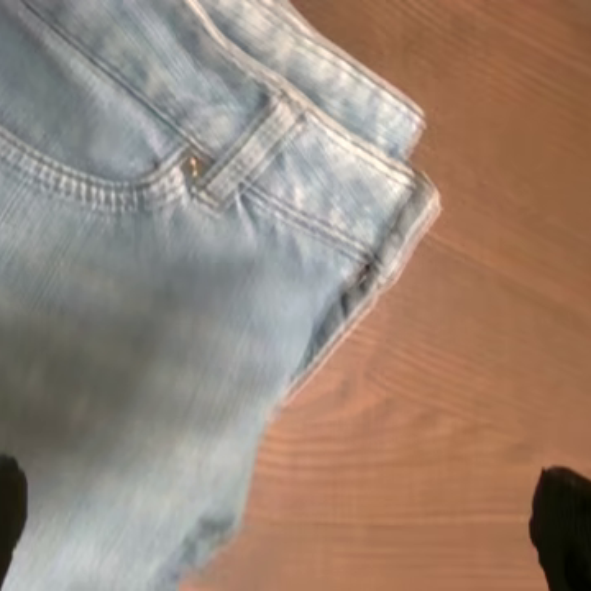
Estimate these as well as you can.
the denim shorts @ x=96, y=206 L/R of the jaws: Left
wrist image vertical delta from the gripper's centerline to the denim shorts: 0.9 cm up
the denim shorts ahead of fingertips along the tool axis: 14.4 cm
